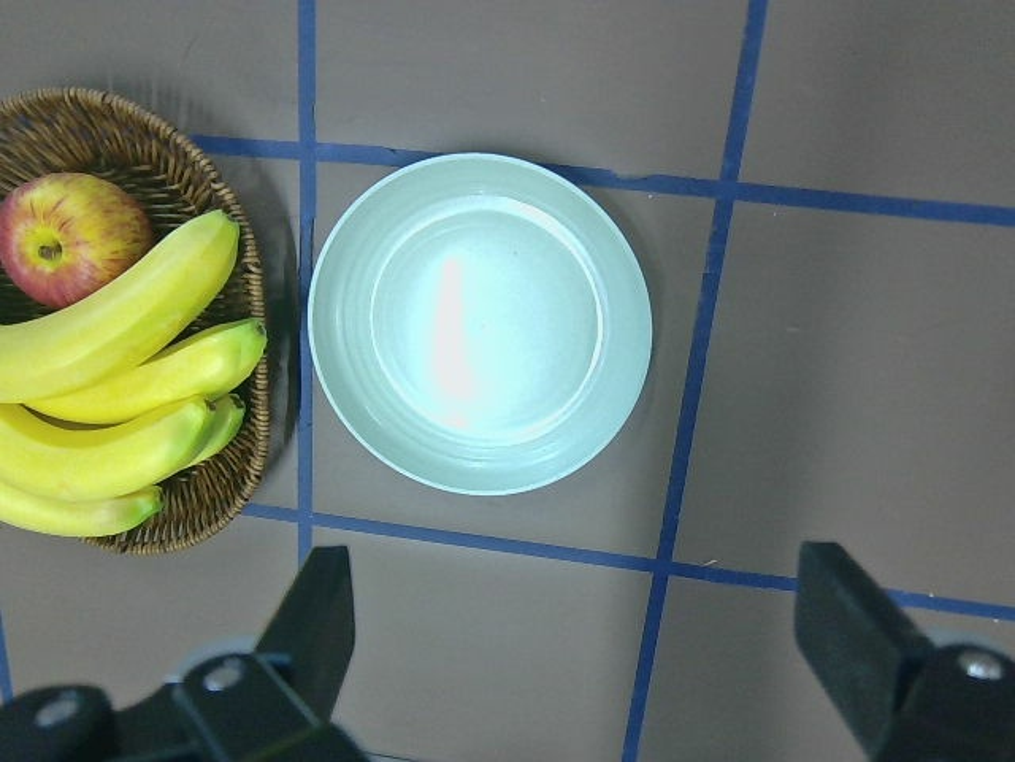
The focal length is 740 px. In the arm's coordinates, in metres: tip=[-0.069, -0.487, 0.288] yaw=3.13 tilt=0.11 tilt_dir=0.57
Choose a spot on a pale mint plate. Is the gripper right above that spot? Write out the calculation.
Pale mint plate: pixel (481, 318)
Spot straight below the gripper: (595, 319)
Error right in the picture ≈ -0.067 m
Error up in the picture ≈ -0.001 m
Picture right, in the arm's axes = (cos(yaw), sin(yaw)) = (cos(3.13), sin(3.13)) = (-1.000, 0.012)
Picture up, in the arm's axes = (-sin(yaw), cos(yaw)) = (-0.012, -1.000)
Move = error right × picture right + error up × picture up = -0.067 × (-1.000, 0.012) + (-0.001) × (-0.012, -1.000) = (0.067, 0.000) m
Goal = tip + move = (-0.069, -0.487) + (0.067, 0.000) = (-0.002, -0.487) m
Distance to move = √(0.067² + 0.000²) = 0.067 m
Lined up (within 0.02 m)? 0.067 ≥ 0.02, so no
